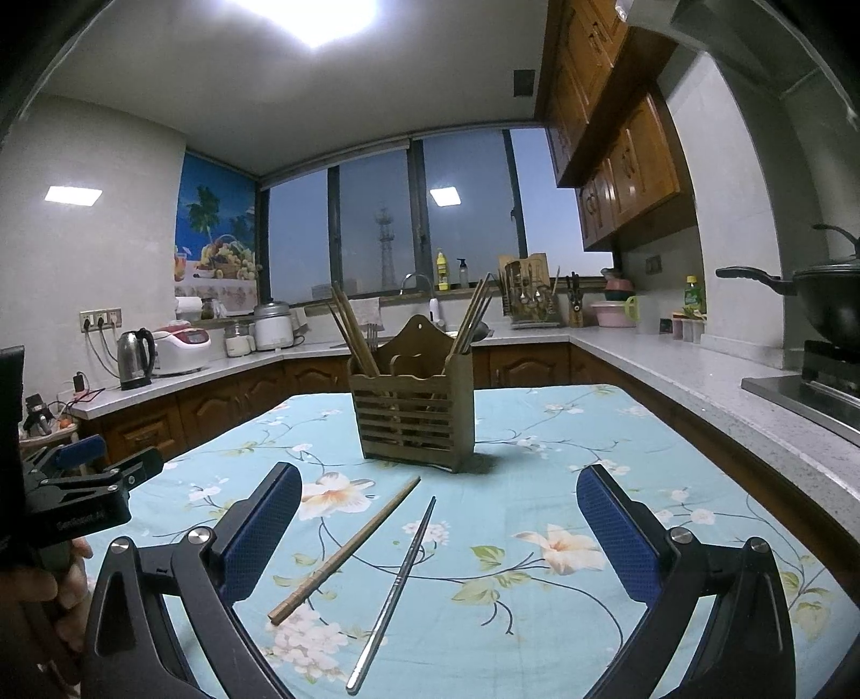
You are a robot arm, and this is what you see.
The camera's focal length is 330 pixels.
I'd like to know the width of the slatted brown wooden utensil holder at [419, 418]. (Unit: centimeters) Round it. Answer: Close to 16 centimeters.
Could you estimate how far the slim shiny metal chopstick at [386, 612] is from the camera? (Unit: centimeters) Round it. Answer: The depth is 17 centimeters.
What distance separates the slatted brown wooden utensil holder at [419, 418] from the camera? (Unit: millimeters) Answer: Close to 387 millimeters.
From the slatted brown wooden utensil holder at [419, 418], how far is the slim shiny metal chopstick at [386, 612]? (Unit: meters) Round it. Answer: Just about 0.24 meters.
